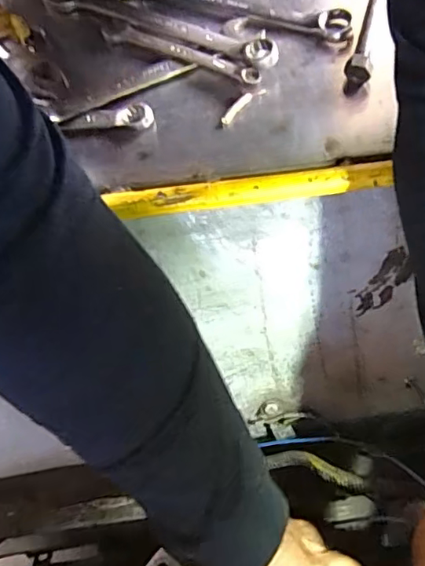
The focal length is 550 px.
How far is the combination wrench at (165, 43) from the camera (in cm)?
37.2
